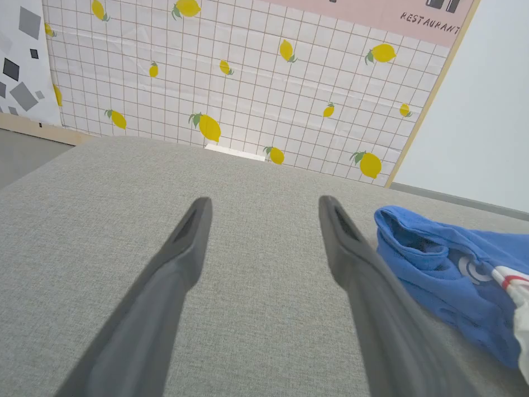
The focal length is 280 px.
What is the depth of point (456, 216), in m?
0.42
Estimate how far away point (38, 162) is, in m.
0.90
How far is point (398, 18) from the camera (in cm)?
71.0
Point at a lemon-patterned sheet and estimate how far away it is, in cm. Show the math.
Location: (288, 84)
Opposite edges: (48, 44), (421, 110)
Span in the image = √((421 - 48)² + (110 - 44)²) = 379 px
True span ≈ 116.7 cm
Distance = focal length × true span / span in the image = 280 × 116.7 / 379 = 86.2 cm
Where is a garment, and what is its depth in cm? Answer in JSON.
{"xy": [476, 274], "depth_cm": 22.9}
